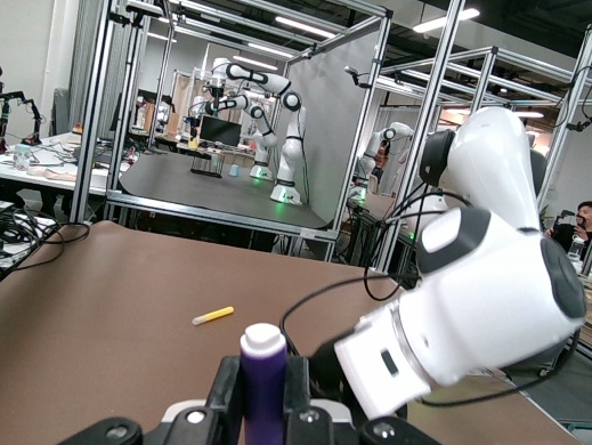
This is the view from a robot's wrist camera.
**From this vantage point, how far off is the spot at pixel column 390, row 403, in mm? Just the number.**
362

**How far do you reckon the dark purple pen located at column 262, row 395 is from the yellow pen located at column 212, row 315, in mm? Just the number.**
942

**The dark purple pen located at column 262, row 395 — depth, in mm? Just the number.**
143

